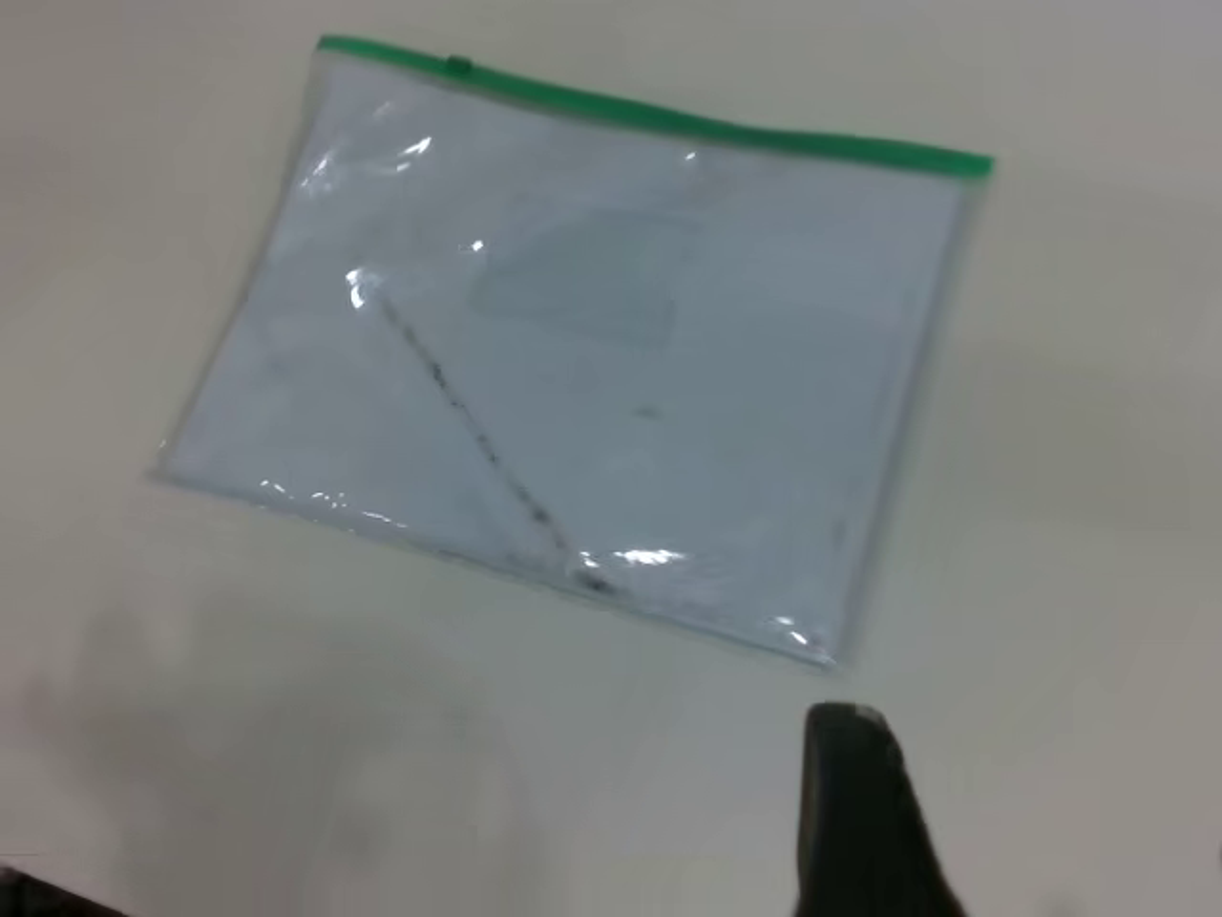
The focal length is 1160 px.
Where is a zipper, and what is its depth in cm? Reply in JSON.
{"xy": [650, 119], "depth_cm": 53.4}
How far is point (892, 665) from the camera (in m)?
0.426
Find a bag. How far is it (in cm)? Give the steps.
Position in the image: (590, 344)
Edge pixels: (272, 232), (907, 413)
Apparent size = sqrt((907 - 272)**2 + (413 - 232)**2) = 660 px
Actual size ~ 30.5 cm
Depth = focal length * actual size / apparent size = 1160 * 30.5 / 660 = 53.6 cm
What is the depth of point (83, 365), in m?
0.549
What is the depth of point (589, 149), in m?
0.535
